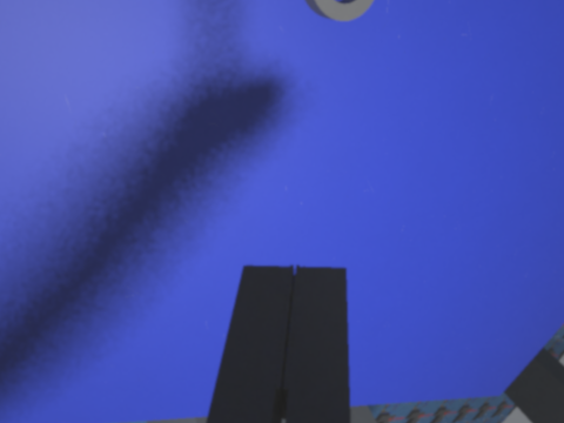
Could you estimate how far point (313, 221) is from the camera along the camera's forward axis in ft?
1.19

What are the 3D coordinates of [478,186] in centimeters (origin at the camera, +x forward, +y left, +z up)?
(42.7, -24.4, 3.1)

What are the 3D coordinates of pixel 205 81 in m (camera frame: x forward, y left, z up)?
(0.262, 0.054, 0.093)

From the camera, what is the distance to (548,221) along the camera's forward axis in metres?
0.53

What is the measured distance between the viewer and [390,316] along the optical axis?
19.78 inches

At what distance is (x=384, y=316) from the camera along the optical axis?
0.50 metres

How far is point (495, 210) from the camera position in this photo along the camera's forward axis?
1.527 feet

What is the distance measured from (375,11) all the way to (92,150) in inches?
9.20

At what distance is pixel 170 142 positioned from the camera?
0.28 metres

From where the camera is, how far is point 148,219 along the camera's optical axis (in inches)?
11.91

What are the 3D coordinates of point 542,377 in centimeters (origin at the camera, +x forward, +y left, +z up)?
(206.9, -155.7, -99.5)

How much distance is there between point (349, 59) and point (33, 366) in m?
0.37

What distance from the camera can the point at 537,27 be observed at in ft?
1.10

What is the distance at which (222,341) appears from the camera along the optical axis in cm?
40.6
